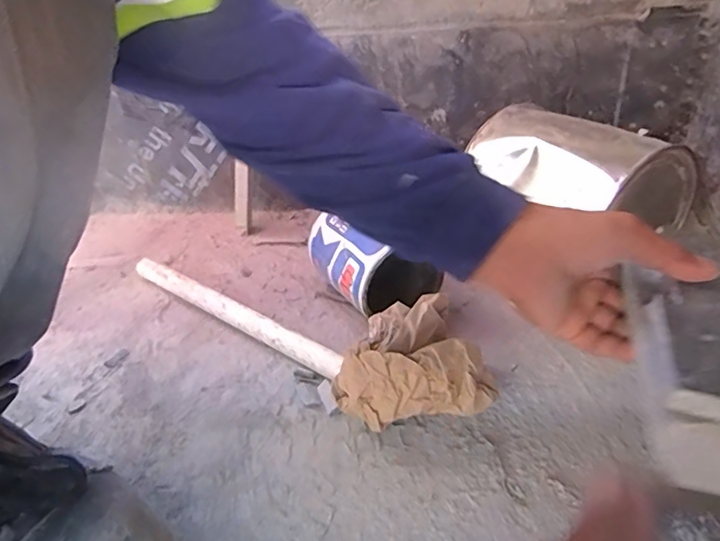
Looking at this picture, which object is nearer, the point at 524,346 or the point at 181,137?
the point at 524,346

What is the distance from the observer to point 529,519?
1.245 feet

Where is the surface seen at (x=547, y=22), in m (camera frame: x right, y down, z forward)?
(0.222, -0.293, 0.623)

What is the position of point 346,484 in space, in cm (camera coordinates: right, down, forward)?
(-1.0, 17.0, 41.7)

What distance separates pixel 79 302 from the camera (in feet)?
2.146

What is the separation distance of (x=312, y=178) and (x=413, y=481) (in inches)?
9.77

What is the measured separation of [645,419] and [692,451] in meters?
0.039

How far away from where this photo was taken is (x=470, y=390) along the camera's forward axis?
1.374ft

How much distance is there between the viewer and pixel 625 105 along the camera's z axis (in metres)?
0.662

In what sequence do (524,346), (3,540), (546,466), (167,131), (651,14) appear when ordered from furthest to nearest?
(167,131) > (651,14) > (524,346) > (546,466) > (3,540)

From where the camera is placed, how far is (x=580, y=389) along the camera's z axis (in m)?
0.473

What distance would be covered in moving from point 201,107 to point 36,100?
0.154 metres

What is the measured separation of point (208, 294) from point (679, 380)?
1.531ft

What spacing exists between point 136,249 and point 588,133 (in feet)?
1.953

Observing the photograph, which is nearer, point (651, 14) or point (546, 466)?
point (546, 466)

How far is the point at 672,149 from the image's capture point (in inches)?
19.77

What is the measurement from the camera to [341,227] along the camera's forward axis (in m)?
0.559

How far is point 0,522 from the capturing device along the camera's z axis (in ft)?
1.089

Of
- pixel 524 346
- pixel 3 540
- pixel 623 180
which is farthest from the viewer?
pixel 524 346

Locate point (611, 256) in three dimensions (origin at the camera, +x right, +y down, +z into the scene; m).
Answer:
(0.167, -0.010, 0.349)

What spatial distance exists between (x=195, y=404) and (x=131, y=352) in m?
0.123

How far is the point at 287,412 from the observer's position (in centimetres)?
48.2

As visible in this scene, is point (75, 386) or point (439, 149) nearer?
point (439, 149)
